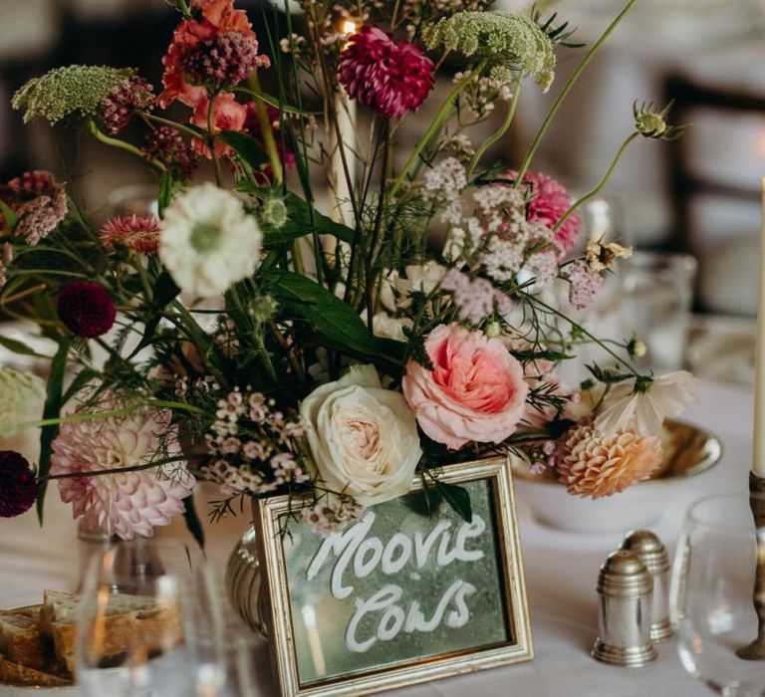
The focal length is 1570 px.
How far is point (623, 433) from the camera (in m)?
1.090
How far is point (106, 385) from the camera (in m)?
1.046
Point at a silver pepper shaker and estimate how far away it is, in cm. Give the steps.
Position in the image: (624, 611)
Edge pixels: (624, 551), (625, 665)
Apparent span = √((625 − 624)² + (665 − 551)²) = 114 px
Physical span ≈ 8.1 cm
Depth = focal length × physical span ÷ apparent span = 1570 × 8.1 ÷ 114 = 111.6 cm
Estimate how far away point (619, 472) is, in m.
1.092
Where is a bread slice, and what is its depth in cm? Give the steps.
Position in the image: (116, 627)
Edge pixels: (40, 624), (181, 626)
Apparent span = √((181 − 40)² + (626 − 624)²) = 141 px
Physical span ≈ 8.1 cm
Depth = focal length × physical span ÷ apparent span = 1570 × 8.1 ÷ 141 = 90.2 cm
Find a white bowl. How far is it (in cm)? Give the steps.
Position in the image: (631, 501)
Edge pixels: (535, 515), (720, 455)
Apparent span = √((720 − 535)² + (515 − 455)²) = 194 px
Physical span ≈ 16.5 cm
Depth = focal length × physical span ÷ apparent span = 1570 × 16.5 ÷ 194 = 133.5 cm
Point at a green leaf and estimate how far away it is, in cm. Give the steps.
Position in the image: (51, 413)
Edge pixels: (41, 523), (63, 340)
Apparent span = √((63 − 41)² + (523 − 340)²) = 184 px
Physical span ≈ 12.5 cm
Depth = focal length × physical span ÷ apparent span = 1570 × 12.5 ÷ 184 = 106.7 cm
